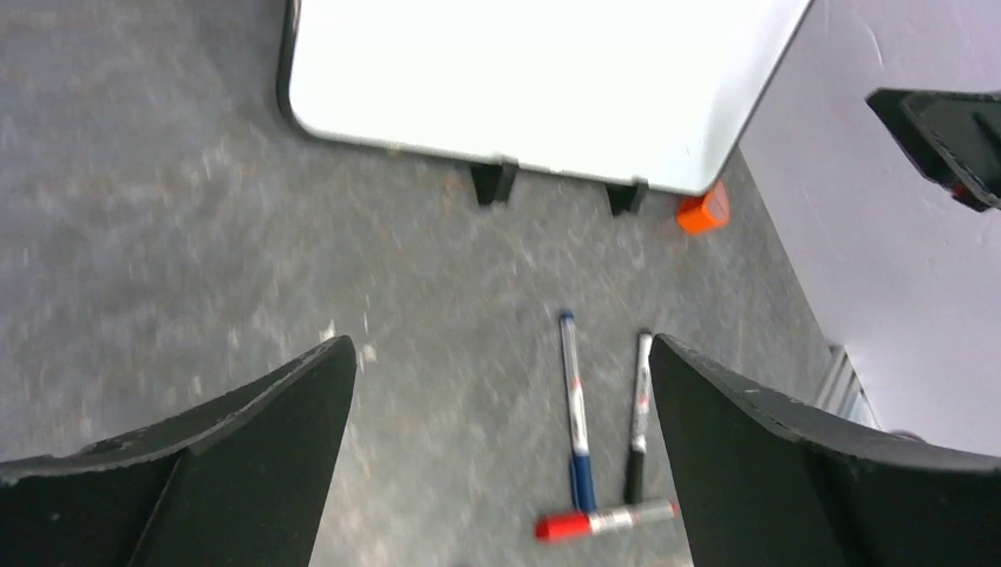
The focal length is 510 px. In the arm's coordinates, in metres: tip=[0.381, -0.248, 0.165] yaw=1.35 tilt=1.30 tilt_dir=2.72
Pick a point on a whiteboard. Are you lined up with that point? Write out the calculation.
Whiteboard: at (602, 91)
Going straight down, the gripper lands at: (330, 405)
Error right in the picture ≈ 0.143 m
Error up in the picture ≈ 0.222 m
Picture right, in the arm's axes = (cos(yaw), sin(yaw)) = (cos(1.35), sin(1.35)) = (0.219, 0.976)
Picture up, in the arm's axes = (-sin(yaw), cos(yaw)) = (-0.976, 0.219)
Move = error right × picture right + error up × picture up = 0.143 × (0.219, 0.976) + 0.222 × (-0.976, 0.219) = (-0.185, 0.188) m
Target = tip + move = (0.381, -0.248) + (-0.185, 0.188) = (0.196, -0.060) m
Length of the move = √((-0.185)² + 0.188²) = 0.264 m
Lined up (within 0.02 m)? 0.264 ≥ 0.02, so no
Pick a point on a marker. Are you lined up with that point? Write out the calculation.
Marker: at (582, 483)
Going straight down, the gripper lands at: (330, 405)
Error right in the picture ≈ 0.176 m
Error up in the picture ≈ -0.040 m
Picture right, in the arm's axes = (cos(yaw), sin(yaw)) = (cos(1.35), sin(1.35)) = (0.219, 0.976)
Picture up, in the arm's axes = (-sin(yaw), cos(yaw)) = (-0.976, 0.219)
Move = error right × picture right + error up × picture up = 0.176 × (0.219, 0.976) + (-0.040) × (-0.976, 0.219) = (0.078, 0.163) m
Target = tip + move = (0.381, -0.248) + (0.078, 0.163) = (0.459, -0.085) m
Length of the move = √(0.078² + 0.163²) = 0.181 m
Lined up (within 0.02 m)? 0.181 ≥ 0.02, so no
